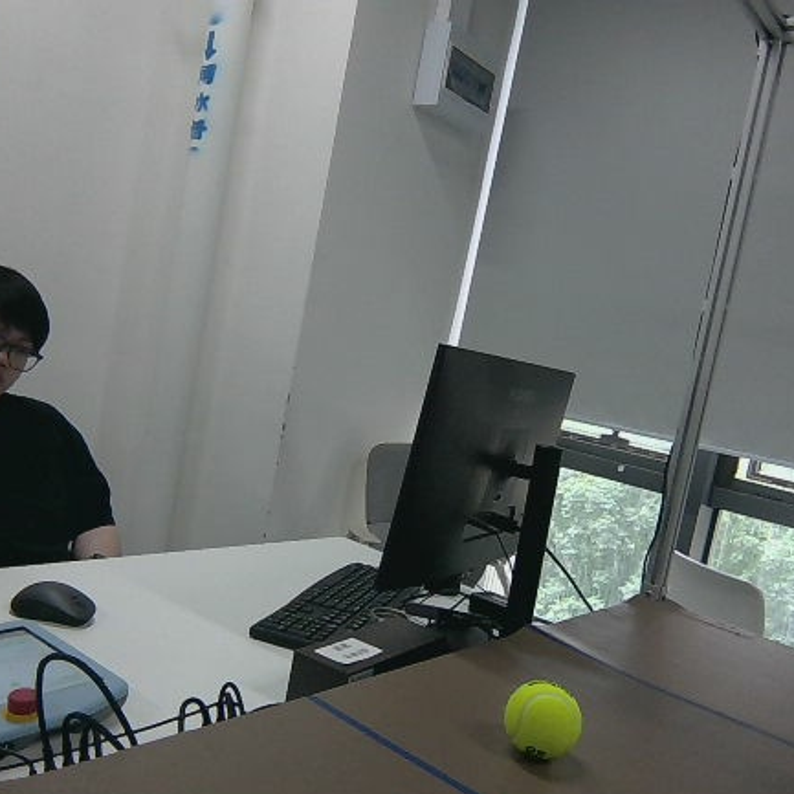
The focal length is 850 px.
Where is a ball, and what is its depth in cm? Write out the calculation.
Pixel: (543, 716)
Endpoints: (543, 681), (543, 760)
Size in the image = 760 − 681 = 79 px
Physical size ≈ 6.7 cm
Depth = focal length × physical size ÷ size in the image = 850 × 6.7 ÷ 79 = 72.1 cm
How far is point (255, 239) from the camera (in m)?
2.415
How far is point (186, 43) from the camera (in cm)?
254.6
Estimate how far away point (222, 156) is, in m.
2.464
